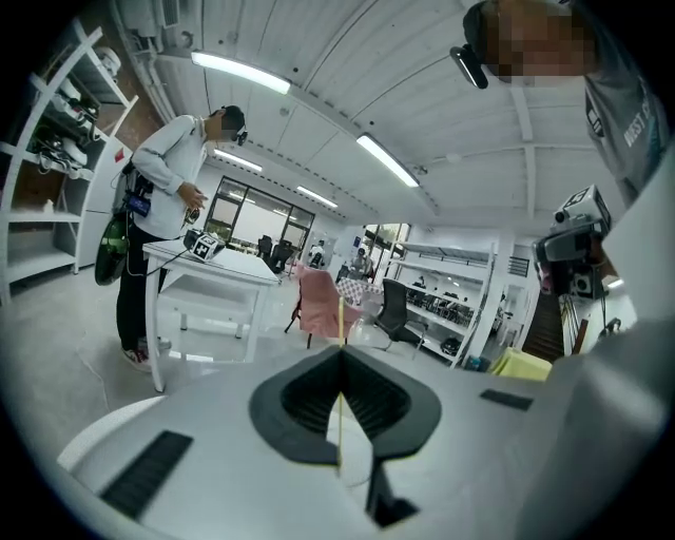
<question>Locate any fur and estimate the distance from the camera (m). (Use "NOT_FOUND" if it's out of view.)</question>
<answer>NOT_FOUND</answer>
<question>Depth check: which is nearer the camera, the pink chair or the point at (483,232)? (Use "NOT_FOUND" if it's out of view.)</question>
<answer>the pink chair</answer>
